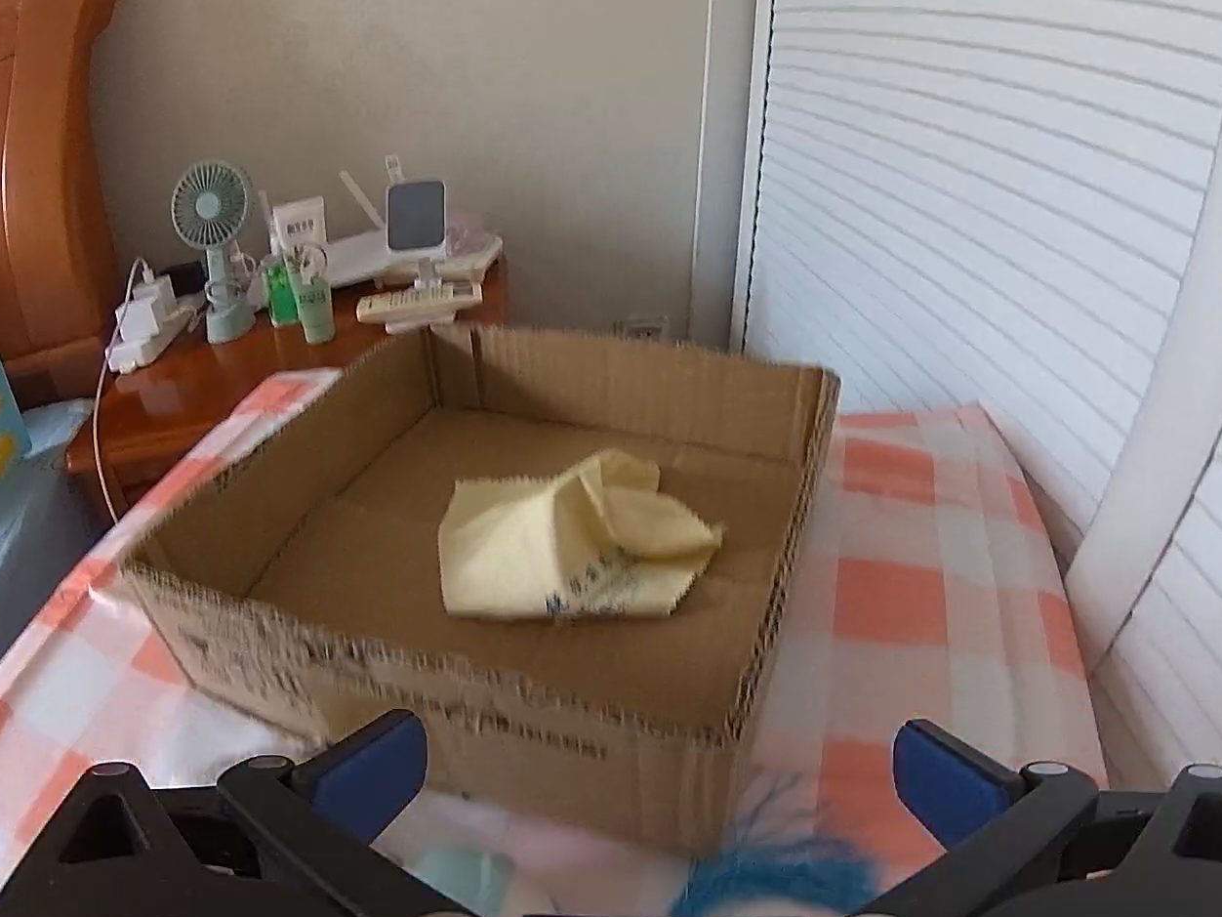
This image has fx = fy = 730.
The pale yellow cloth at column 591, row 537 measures 7 cm across.
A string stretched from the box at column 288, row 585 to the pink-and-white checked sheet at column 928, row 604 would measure 31 cm.
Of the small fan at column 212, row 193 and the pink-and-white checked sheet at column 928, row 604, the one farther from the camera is the small fan.
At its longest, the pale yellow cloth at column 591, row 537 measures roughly 14 cm.
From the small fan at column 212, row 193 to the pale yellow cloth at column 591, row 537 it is 69 cm.
